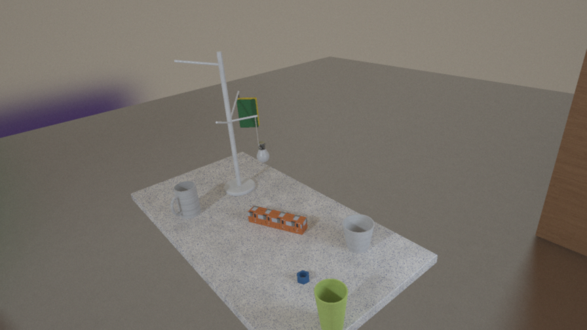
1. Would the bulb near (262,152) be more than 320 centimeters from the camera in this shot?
No
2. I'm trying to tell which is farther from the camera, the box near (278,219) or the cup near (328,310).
box
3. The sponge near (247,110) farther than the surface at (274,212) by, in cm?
23
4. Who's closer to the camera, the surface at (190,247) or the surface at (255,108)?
surface at (190,247)
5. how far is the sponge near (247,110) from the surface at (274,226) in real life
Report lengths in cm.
49
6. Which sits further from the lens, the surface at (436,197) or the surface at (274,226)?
surface at (436,197)
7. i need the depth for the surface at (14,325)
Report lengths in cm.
182
